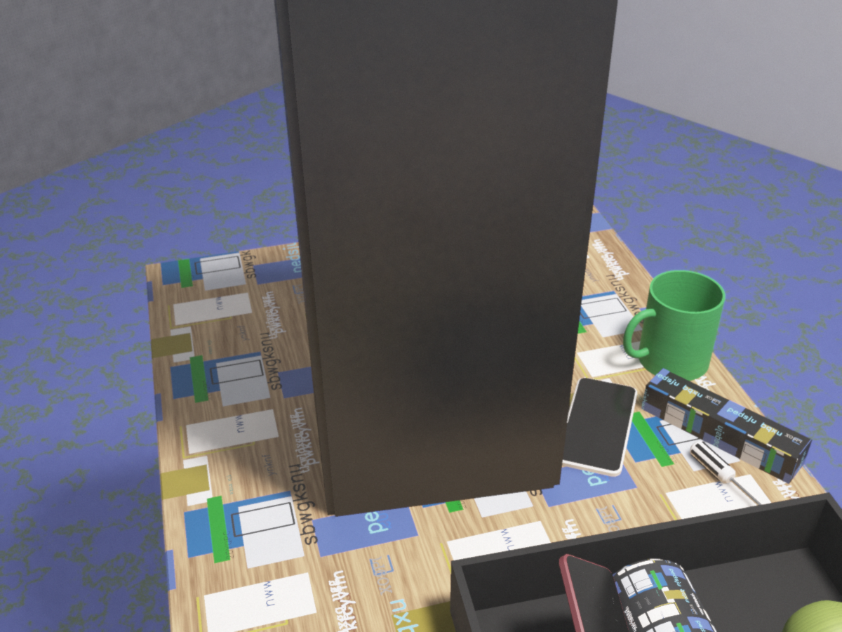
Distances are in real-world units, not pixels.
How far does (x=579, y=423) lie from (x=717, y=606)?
0.265 m

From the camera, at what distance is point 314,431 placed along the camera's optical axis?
1102 millimetres

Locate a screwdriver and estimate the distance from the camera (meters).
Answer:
[717, 466], 1.030 meters

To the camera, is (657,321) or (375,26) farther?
(657,321)

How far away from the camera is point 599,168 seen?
3473 mm

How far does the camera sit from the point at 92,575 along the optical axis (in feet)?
6.709

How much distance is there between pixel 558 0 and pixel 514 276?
0.247 m

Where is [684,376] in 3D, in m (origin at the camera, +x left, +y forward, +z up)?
(-0.323, 1.162, -0.074)

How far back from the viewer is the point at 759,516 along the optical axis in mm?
910

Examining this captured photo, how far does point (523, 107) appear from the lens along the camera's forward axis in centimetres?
74.9

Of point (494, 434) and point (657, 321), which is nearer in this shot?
point (494, 434)

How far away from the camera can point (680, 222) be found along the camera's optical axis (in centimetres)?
317.2

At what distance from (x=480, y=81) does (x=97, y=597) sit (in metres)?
1.657

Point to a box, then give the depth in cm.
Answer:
(726,425), 105.1 cm

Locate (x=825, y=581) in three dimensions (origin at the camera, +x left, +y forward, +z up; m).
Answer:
(-0.396, 0.928, -0.260)

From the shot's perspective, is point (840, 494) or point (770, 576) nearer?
point (770, 576)

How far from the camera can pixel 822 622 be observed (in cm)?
79.9

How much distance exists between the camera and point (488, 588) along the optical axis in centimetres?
88.7

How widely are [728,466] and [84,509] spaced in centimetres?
163.6
